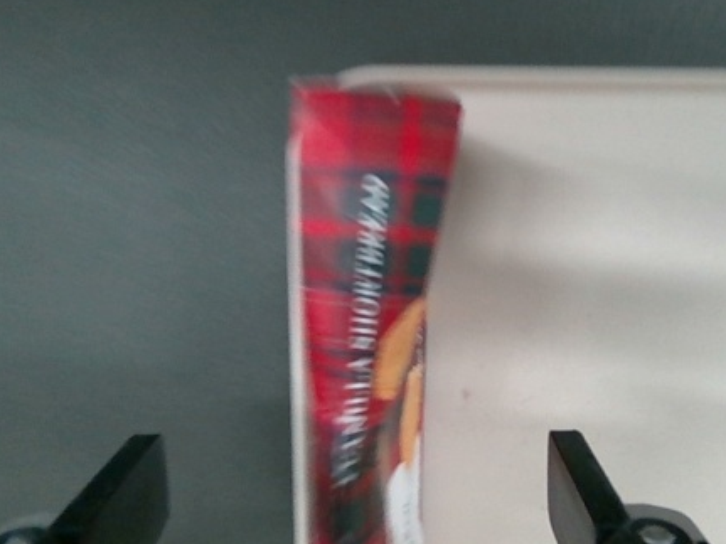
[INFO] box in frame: Y
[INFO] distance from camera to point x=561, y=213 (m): 0.26
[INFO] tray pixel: x=699, y=320
